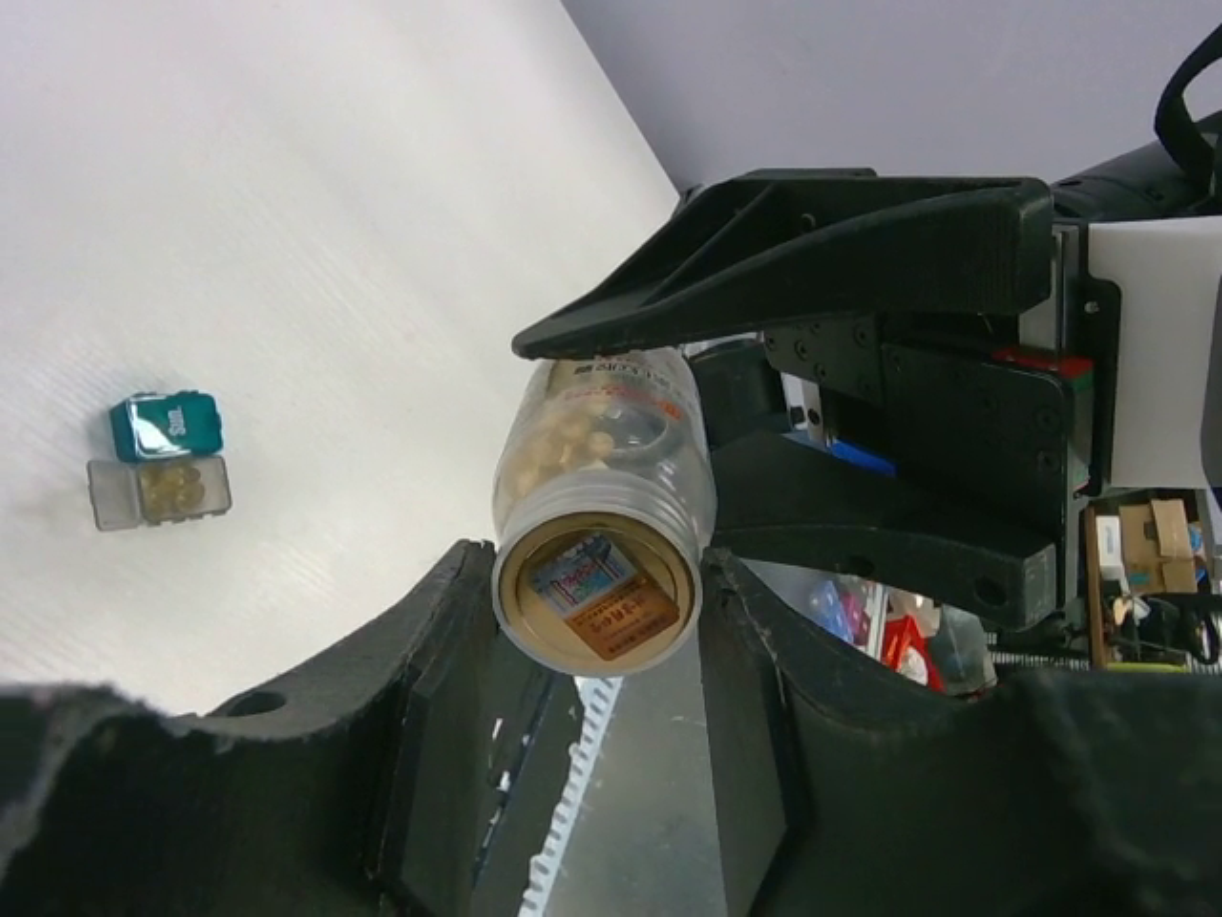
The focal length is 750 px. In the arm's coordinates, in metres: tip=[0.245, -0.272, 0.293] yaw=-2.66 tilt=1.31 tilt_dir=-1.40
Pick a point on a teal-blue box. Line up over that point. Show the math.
Teal-blue box: at (155, 428)
Spot straight below the gripper: (595, 554)
Error right in the image ~ -0.006 m
Error up in the image ~ 0.082 m
Image right, in the arm's axes = (cos(yaw), sin(yaw)) = (cos(-2.66), sin(-2.66)) = (-0.886, -0.463)
Image up, in the arm's axes = (-sin(yaw), cos(yaw)) = (0.463, -0.886)
Move = error right * image right + error up * image up = -0.006 * (-0.886, -0.463) + 0.082 * (0.463, -0.886) = (0.043, -0.070) m
New position = tip + move = (0.245, -0.272) + (0.043, -0.070) = (0.288, -0.342) m
Distance to move = sqrt(0.043**2 + (-0.070)**2) = 0.082 m
Lined up to begin with (within 0.02 m)? 0.082 >= 0.02, so no
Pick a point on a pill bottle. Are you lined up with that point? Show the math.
Pill bottle: at (604, 497)
Spot straight below the gripper: (595, 554)
Error right in the image ~ -0.012 m
Error up in the image ~ 0.006 m
Image right, in the arm's axes = (cos(yaw), sin(yaw)) = (cos(-2.66), sin(-2.66)) = (-0.886, -0.463)
Image up, in the arm's axes = (-sin(yaw), cos(yaw)) = (0.463, -0.886)
Move = error right * image right + error up * image up = -0.012 * (-0.886, -0.463) + 0.006 * (0.463, -0.886) = (0.013, 0.000) m
New position = tip + move = (0.245, -0.272) + (0.013, 0.000) = (0.258, -0.272) m
Distance to move = sqrt(0.013**2 + 0.000**2) = 0.013 m
Lined up (within 0.02 m)? 0.013 < 0.02, so yes
